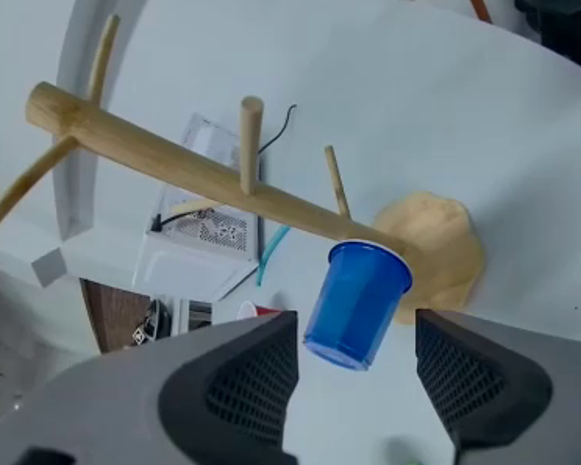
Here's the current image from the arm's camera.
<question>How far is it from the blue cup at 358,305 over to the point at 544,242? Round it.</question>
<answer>0.18 m.</answer>
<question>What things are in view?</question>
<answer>a wooden mug tree, a blue cup, gripper fingers, a white device with a cable</answer>
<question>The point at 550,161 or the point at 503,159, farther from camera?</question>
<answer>The point at 503,159.</answer>
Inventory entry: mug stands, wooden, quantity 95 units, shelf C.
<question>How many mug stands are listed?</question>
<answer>95 units</answer>
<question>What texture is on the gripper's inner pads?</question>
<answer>a mesh-like grid</answer>
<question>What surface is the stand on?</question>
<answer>It is on a plain white surface.</answer>
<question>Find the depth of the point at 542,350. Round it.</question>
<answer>0.04 m.</answer>
